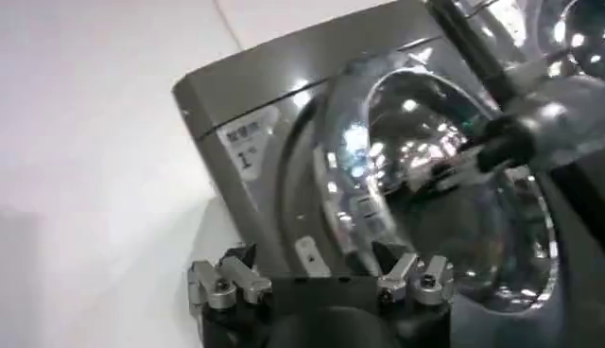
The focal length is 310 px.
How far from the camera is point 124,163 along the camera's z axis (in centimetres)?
139.2

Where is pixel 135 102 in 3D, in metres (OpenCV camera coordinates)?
(-0.812, -0.365, 1.502)

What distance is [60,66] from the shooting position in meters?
1.50

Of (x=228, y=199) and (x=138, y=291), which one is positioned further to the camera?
(x=138, y=291)

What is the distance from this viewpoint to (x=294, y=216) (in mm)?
583

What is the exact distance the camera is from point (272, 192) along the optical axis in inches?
23.00

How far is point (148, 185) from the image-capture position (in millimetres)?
1377

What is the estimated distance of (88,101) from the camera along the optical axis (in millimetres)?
1463

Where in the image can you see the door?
(425, 169)

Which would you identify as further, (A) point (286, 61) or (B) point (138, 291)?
(B) point (138, 291)

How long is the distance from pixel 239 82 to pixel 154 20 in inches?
55.53

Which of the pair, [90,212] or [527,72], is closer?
[527,72]

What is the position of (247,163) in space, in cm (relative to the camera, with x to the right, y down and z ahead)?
(-10.7, -2.8, 59.5)

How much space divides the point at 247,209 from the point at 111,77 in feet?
4.56

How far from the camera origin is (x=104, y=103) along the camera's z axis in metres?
1.48

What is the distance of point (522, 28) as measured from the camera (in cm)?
83.8

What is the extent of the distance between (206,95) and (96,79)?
1245 mm

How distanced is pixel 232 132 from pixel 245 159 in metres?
0.06
